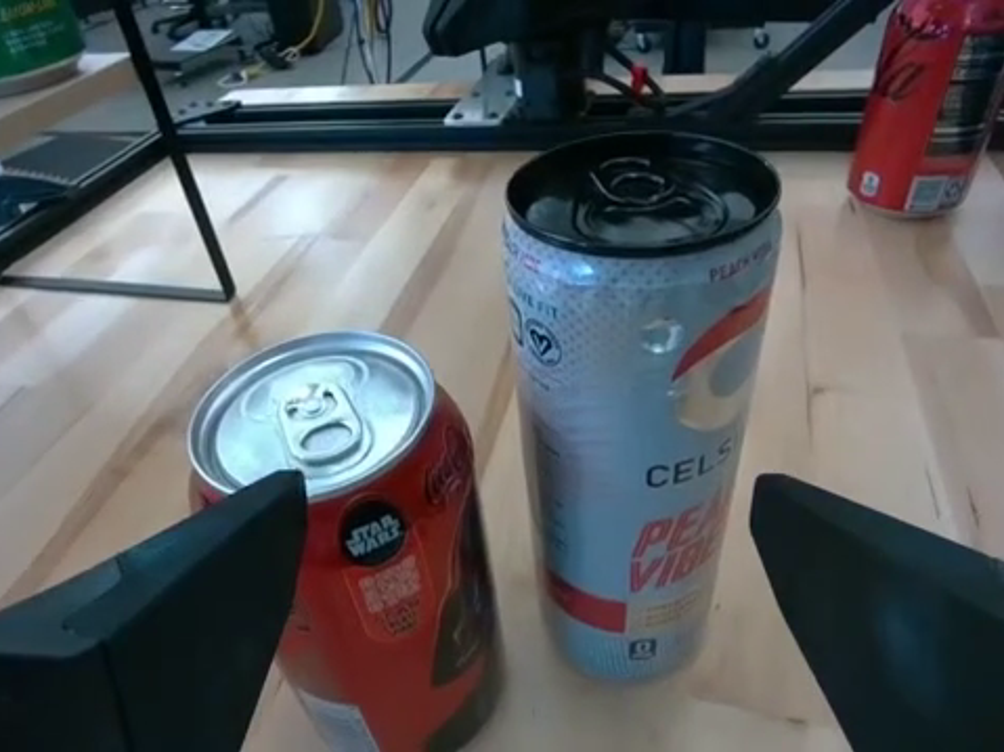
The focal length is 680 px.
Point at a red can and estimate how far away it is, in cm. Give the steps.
Position in the image: (954, 40)
Endpoints: (877, 76), (995, 119)
Size in the image = sqrt((995 - 877)^2 + (119 - 76)^2) = 126 px
Physical size ≈ 6.4 cm
Distance = focal length * physical size / size in the image = 680 * 6.4 / 126 = 34.5 cm
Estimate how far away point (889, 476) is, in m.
0.266
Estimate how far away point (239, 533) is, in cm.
8.2
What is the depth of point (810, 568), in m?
0.091
